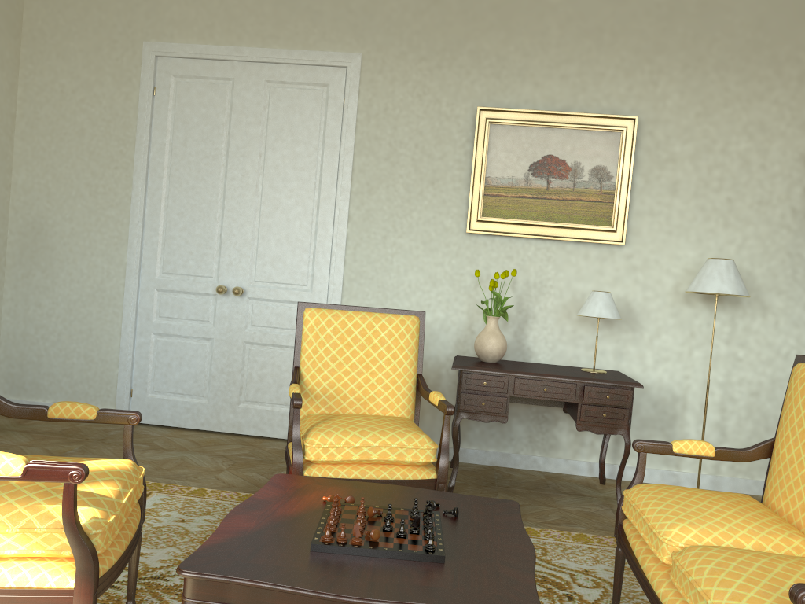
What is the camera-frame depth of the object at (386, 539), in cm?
203.7
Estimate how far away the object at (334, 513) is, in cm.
201.8
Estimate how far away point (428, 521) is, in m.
2.00
